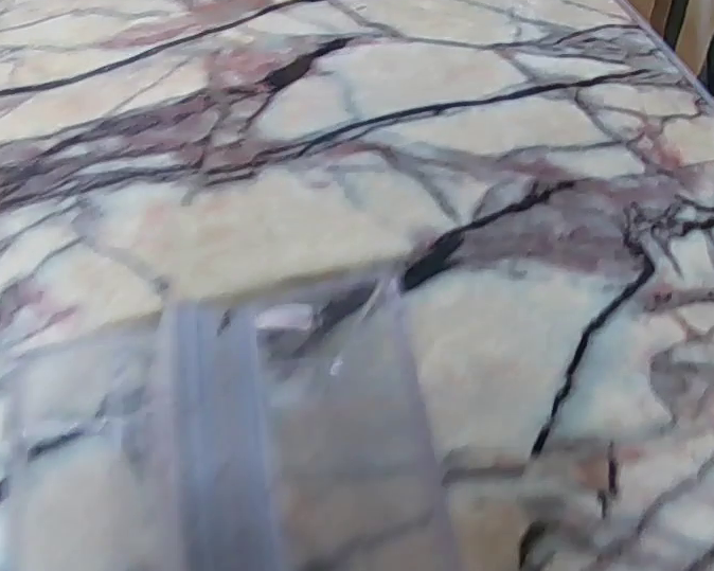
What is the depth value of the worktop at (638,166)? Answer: 26.9 cm.
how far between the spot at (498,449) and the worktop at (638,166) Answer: 13.7 cm.
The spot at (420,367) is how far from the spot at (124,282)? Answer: 10.5 cm.
